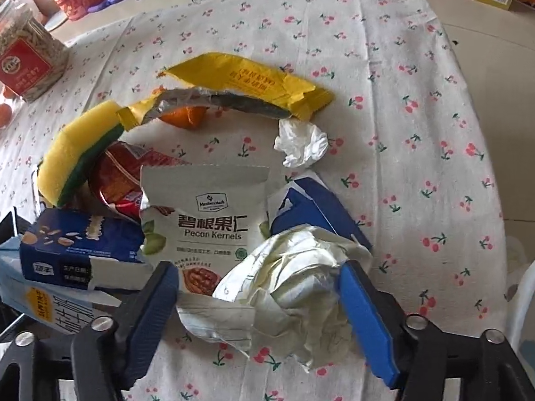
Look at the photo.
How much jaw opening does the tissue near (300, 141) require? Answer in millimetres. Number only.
36
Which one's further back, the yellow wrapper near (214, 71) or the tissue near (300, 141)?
yellow wrapper
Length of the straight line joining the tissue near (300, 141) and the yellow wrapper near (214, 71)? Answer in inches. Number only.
3.8
